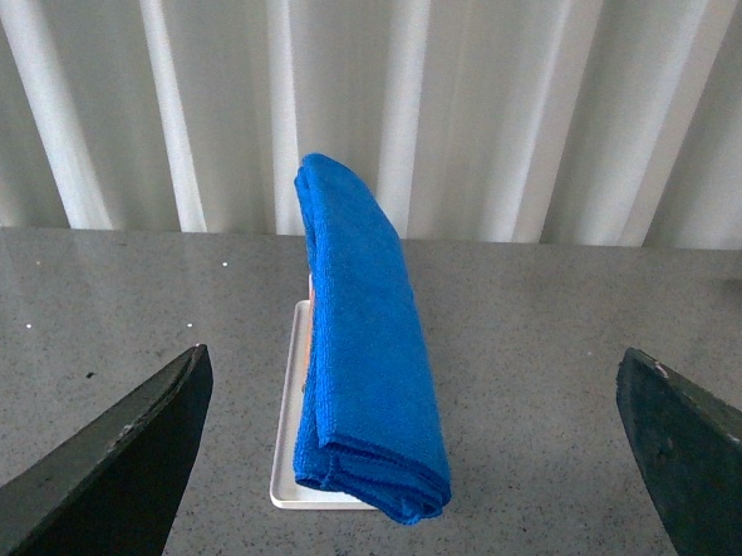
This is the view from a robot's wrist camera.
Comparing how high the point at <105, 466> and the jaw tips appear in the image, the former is lower.
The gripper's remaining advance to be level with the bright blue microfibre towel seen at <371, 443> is 10.5 cm.
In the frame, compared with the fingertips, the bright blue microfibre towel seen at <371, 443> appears lower.
